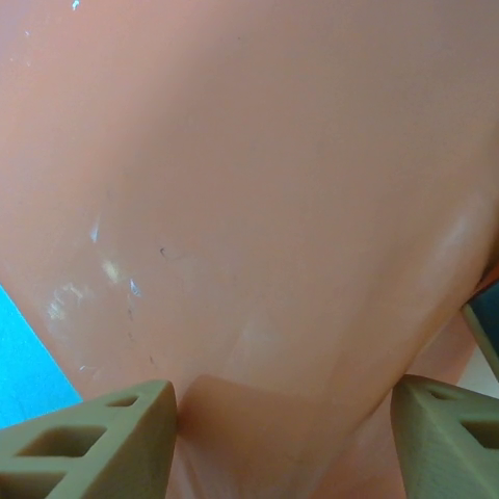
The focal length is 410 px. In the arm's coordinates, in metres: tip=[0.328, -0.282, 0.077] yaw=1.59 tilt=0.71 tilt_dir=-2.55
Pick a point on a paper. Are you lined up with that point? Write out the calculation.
Paper: pixel (283, 187)
Spot straight below the gripper: (282, 394)
Offset right in the image ≈ 0.001 m
Offset up in the image ≈ 0.048 m
Image right, in the arm's axes = (cos(yaw), sin(yaw)) = (cos(1.59), sin(1.59)) = (-0.019, 1.000)
Image up, in the arm's axes = (-sin(yaw), cos(yaw)) = (-1.000, -0.019)
Move = offset right * image right + offset up * image up = 0.001 * (-0.019, 1.000) + 0.048 * (-1.000, -0.019) = (-0.048, 0.000) m
Target = tip + move = (0.328, -0.282) + (-0.048, 0.000) = (0.280, -0.282) m
Length of the move = sqrt((-0.048)^2 + 0.000^2) = 0.048 m
Lined up (within 0.02 m)? 0.048 >= 0.02, so no
